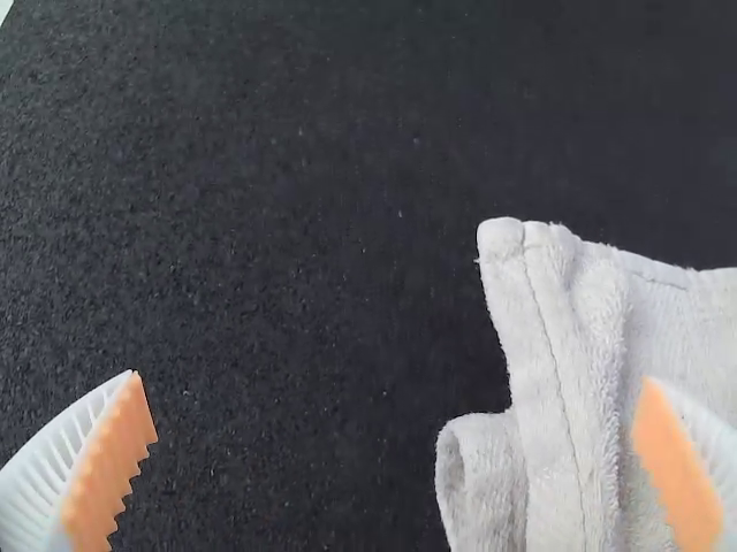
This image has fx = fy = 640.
The depth at point column 120, row 439 is 0.107 meters.
In the real scene, point column 120, row 439 and point column 691, row 228 are separated by 0.208 meters, point to point.
Between point column 694, row 185 and point column 359, row 459, the one more in the foreground is point column 359, row 459.
The distance between the lens and point column 234, row 352 is 0.188 meters.
From where the picture was taken, point column 212, row 113 is about 0.219 meters away.
The distance between the lens and point column 190, row 140 is 0.213 meters.
Point column 359, row 459 lies at a distance from point column 234, row 352 of about 0.050 meters.
